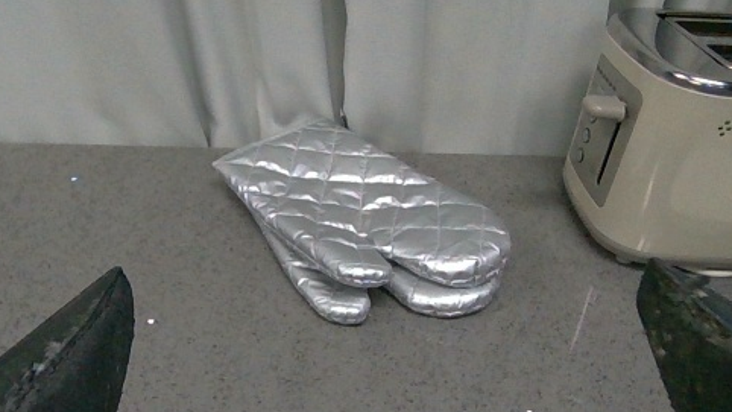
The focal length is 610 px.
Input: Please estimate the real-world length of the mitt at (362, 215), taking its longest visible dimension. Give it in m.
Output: approximately 0.283 m
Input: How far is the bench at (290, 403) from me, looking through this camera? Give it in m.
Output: approximately 0.407 m
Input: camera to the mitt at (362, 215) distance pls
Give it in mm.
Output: approximately 539 mm
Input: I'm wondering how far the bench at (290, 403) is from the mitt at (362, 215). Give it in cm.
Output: approximately 18.5 cm
